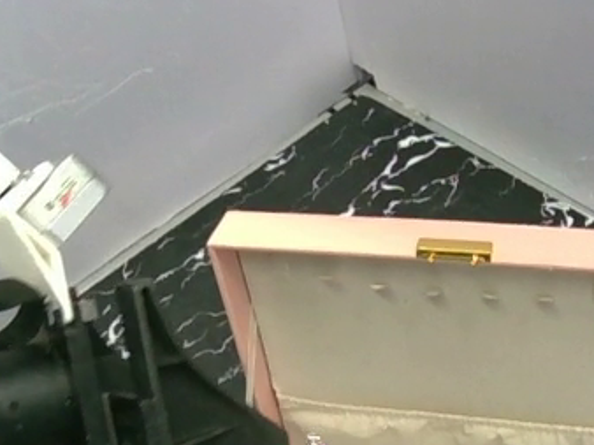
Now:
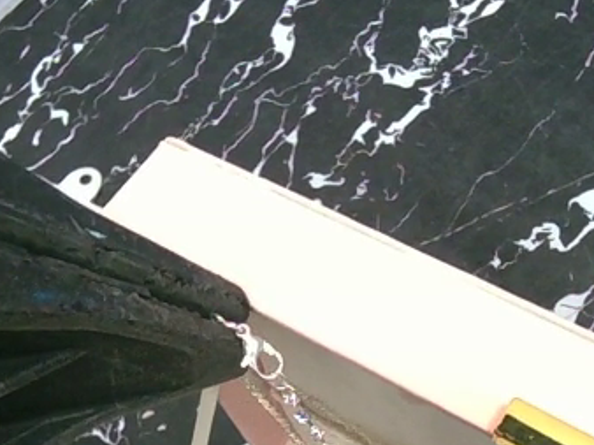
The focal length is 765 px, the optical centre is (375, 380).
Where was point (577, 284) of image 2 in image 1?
out of view
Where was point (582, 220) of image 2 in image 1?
out of view
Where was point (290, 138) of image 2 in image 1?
hidden
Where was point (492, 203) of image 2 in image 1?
hidden
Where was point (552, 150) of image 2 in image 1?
hidden
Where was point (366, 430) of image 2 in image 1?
out of view
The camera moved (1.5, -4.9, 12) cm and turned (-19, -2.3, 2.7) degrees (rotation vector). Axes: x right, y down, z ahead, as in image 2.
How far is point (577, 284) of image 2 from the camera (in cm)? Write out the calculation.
Match in image 1: out of view, so can't triangulate
Depth ≈ 39.3 cm
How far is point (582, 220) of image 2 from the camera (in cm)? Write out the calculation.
Match in image 1: out of view, so can't triangulate
Depth ≈ 40.1 cm
